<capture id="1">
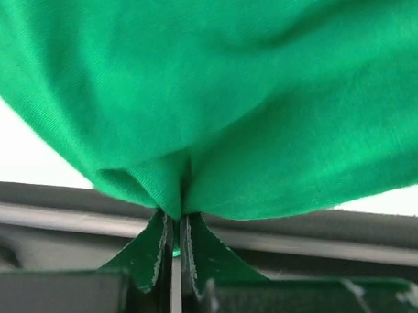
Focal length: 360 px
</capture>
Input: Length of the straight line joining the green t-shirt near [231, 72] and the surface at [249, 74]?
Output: 0.2 inches
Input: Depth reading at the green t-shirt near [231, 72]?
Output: 4.2 inches
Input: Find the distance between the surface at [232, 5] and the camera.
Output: 3.9 inches
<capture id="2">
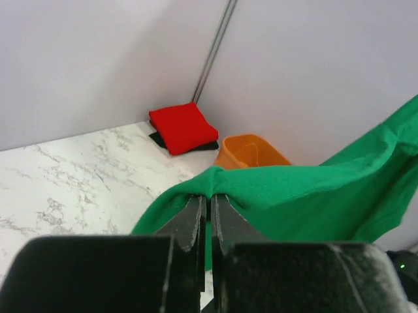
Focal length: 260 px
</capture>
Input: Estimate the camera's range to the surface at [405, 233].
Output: 31.2 inches
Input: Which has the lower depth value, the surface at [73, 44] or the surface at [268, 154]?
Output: the surface at [73, 44]
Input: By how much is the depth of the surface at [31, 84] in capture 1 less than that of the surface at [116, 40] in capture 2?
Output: 25.5 inches
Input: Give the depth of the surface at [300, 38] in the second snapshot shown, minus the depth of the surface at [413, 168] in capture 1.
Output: 29.5 inches
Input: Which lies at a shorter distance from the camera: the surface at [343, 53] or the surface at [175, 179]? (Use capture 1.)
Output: the surface at [343, 53]
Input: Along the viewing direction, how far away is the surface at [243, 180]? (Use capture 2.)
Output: 5.1 inches
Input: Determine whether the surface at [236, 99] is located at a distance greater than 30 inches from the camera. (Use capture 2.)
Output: yep
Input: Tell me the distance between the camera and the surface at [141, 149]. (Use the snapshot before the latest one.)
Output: 4.8 inches
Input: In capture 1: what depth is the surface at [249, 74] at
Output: 4.2 inches
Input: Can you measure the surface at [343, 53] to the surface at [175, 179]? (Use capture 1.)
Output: 2.6 inches
